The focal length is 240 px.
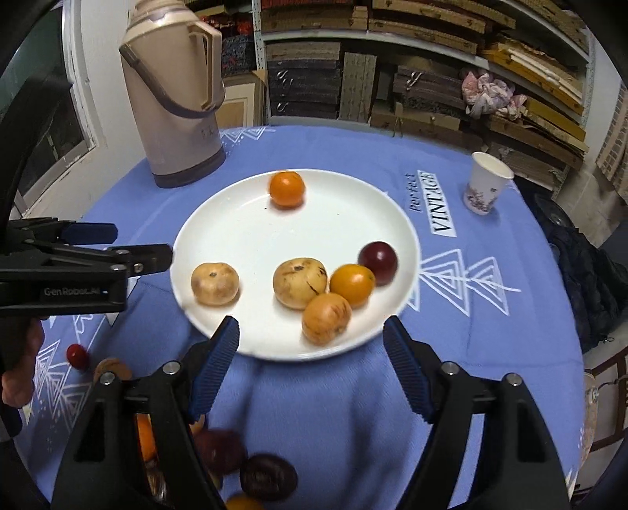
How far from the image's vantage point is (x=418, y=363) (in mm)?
77

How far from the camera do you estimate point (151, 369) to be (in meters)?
0.178

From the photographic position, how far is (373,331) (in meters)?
0.169

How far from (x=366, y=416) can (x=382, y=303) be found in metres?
0.101

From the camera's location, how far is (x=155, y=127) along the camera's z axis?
0.967 ft

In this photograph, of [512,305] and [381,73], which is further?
[381,73]

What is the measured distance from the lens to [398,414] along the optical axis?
0.156m

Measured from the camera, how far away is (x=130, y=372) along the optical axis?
0.544 ft

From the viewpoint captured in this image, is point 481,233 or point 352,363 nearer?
point 352,363

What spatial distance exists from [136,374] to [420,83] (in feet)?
4.542

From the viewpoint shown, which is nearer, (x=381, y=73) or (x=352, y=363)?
(x=352, y=363)

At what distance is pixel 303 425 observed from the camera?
15.5 cm

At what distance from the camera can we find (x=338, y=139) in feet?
1.525

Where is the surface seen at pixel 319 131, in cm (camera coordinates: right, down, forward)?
(2.0, -28.3, 48.7)

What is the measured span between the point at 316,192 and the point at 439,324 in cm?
22.7

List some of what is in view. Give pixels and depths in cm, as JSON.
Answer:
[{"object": "dark red plum", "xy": [378, 262], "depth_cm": 20.9}, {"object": "beige thermos jug", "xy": [177, 98], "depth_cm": 27.1}, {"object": "paper cup", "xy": [486, 183], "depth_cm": 27.4}, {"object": "white plate", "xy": [243, 235], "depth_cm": 28.3}]

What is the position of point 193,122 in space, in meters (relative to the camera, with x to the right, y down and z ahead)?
(-0.194, -0.226, 0.320)

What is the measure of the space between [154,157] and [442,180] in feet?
1.723
